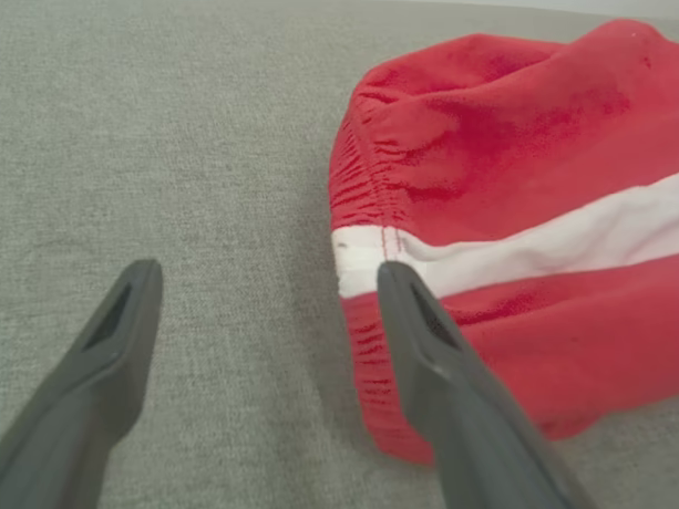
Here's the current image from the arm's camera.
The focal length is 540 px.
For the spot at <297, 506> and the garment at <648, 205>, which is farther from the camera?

garment at <648, 205>

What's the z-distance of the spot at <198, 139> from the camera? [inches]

8.4

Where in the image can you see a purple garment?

not in this picture

